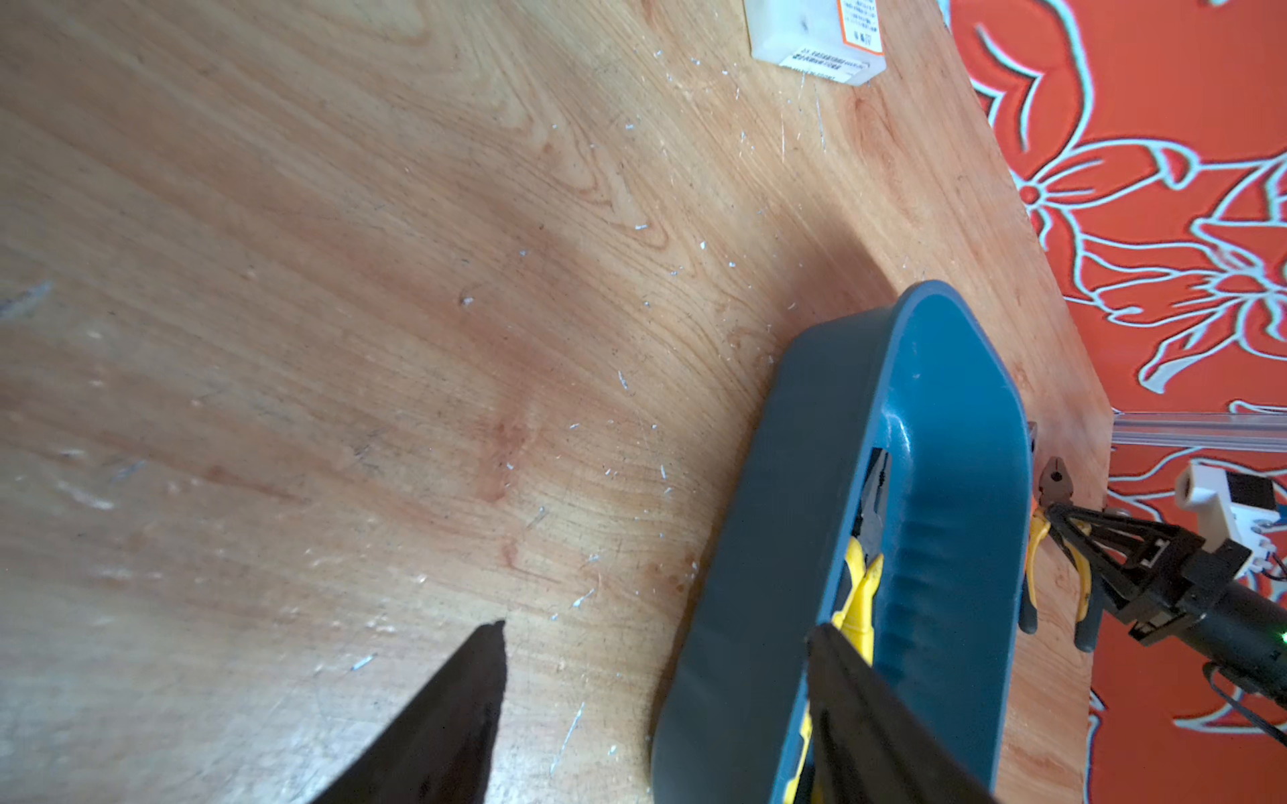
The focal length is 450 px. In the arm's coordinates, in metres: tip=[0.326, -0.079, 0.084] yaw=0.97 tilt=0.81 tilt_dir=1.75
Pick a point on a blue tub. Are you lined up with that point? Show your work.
Blue tub: at (954, 425)
Going straight down, the gripper lands at: (527, 563)
Offset right in the image ≈ 0.244 m
Offset up in the image ≈ 0.040 m
Image right, in the arm's axes = (cos(yaw), sin(yaw)) = (cos(0.97), sin(0.97)) = (0.565, 0.825)
Image up, in the arm's axes = (-sin(yaw), cos(yaw)) = (-0.825, 0.565)
Move = offset right × image right + offset up × image up = 0.244 × (0.565, 0.825) + 0.040 × (-0.825, 0.565) = (0.105, 0.224) m
Goal = tip + move = (0.326, -0.079) + (0.105, 0.224) = (0.431, 0.145) m
Length of the move = √(0.105² + 0.224²) = 0.247 m
Lined up (within 0.02 m)? 0.247 ≥ 0.02, so no
